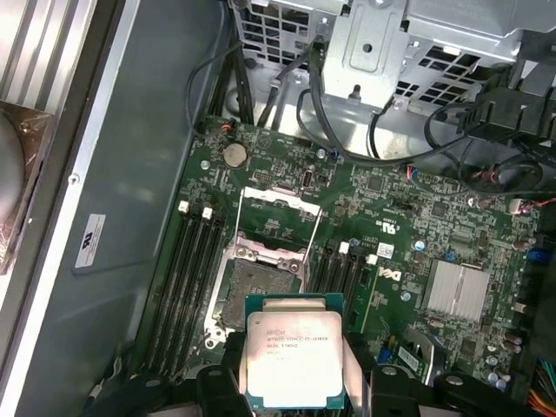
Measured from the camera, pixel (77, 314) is 0.196 metres away.
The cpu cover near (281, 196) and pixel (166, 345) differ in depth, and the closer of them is the cpu cover near (281, 196).
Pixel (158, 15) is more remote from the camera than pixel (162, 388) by 0.077 metres.
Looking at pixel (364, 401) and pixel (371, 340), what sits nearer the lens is pixel (364, 401).
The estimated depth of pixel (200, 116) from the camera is 0.304 metres.
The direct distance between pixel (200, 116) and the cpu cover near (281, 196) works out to 0.118 metres.
